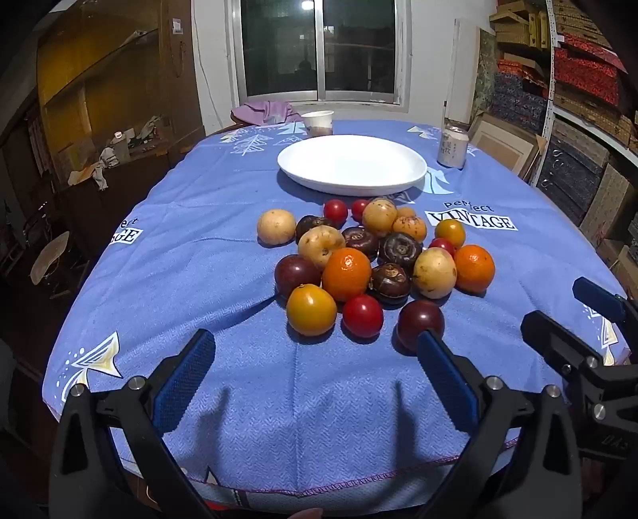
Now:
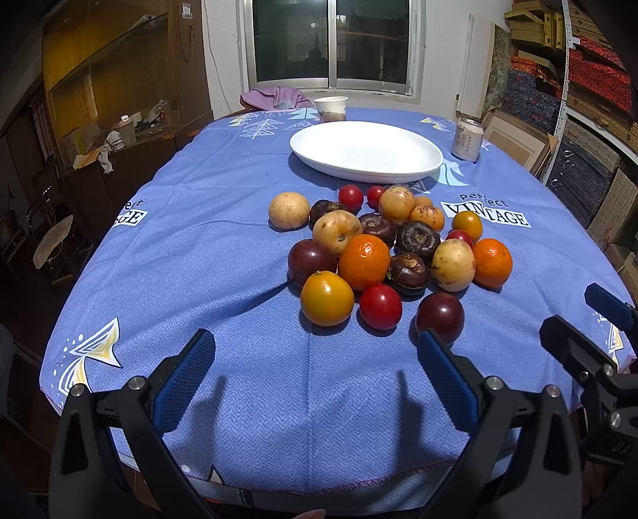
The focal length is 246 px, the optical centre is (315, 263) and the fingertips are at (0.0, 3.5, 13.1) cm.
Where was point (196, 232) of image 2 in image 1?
[189, 249]
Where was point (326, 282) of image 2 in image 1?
[309, 294]
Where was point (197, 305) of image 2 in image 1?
[192, 318]
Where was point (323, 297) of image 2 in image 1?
[307, 309]
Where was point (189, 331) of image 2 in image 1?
[185, 342]
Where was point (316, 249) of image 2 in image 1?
[301, 264]
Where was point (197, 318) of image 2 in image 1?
[192, 331]
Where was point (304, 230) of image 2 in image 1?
[291, 245]
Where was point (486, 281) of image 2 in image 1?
[469, 287]
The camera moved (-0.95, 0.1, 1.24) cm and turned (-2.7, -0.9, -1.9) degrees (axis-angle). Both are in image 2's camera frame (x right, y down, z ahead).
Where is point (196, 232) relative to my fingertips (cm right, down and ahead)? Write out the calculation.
Same point in image 1: (189, 249)
Lens distortion: small
Corrected for the turn = (189, 249) rotated by (2.7, 0.9, 1.9) degrees = (194, 233)
Parallax in x = 194 - 196 = -2 px, too small to triangulate
Estimated depth ≈ 25.7 cm
Right of the camera ≈ -13.7 cm
Down from the camera ≈ -3.5 cm
Offset = (right, down, depth) - fingertips = (-13.7, -3.5, 25.7) - (0.0, 3.5, 13.1) = (-13.7, -7.0, 12.6) cm
Between the fingers? no
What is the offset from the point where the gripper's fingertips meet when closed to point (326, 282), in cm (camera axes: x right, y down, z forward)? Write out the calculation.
Same point in image 1: (309, 294)
Lens distortion: small
Corrected for the turn = (309, 294) rotated by (2.7, 0.9, 1.9) degrees = (312, 282)
Parallax in x = 312 - 326 = -14 px
Pixels from centre = 312 - 315 = -3 px
Depth = (focal length · move right - pixels from centre · move ahead) / parallax = (246 · (-0.95) - (-3) · 1.24) / (-14) = (-233.7 - (-3.72)) / (-14) = -229.98 / (-14) = 16.4 cm
Right of the camera = (x - centre x) · depth / focal length = (326 - 315) · 16.4 / 246 = 0.7 cm
Down from the camera = (y - centre y) · depth / focal length = (282 - 263) · 16.4 / 246 = 1.3 cm
Offset = (right, down, depth) - fingertips = (0.7, 1.3, 16.4) - (0.0, 3.5, 13.1) = (0.7, -2.2, 3.3) cm
Between the fingers? no
